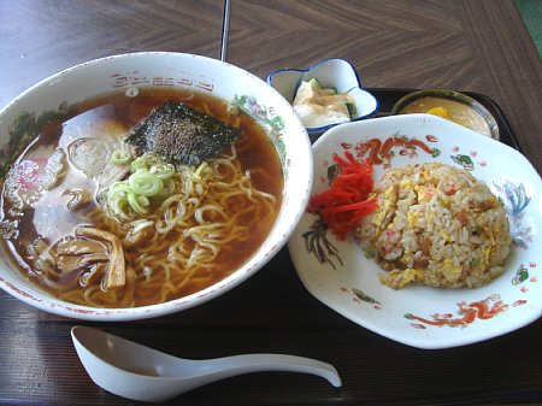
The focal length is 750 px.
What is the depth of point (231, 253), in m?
0.511
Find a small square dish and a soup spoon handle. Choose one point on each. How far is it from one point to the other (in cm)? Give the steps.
Small square dish: pixel (328, 82), depth ≈ 65.7 cm
Soup spoon handle: pixel (265, 365), depth ≈ 46.4 cm
Difference across the image ≈ 21.4 cm
Depth difference = 65.7 − 46.4 = 19.3 cm
Total distance = √(difference across the image² + depth difference²) = √(21.4² + 19.3²) = 28.8 cm
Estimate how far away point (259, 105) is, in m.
0.564
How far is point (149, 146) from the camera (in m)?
0.564
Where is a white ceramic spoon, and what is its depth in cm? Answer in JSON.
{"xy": [172, 371], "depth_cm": 46.5}
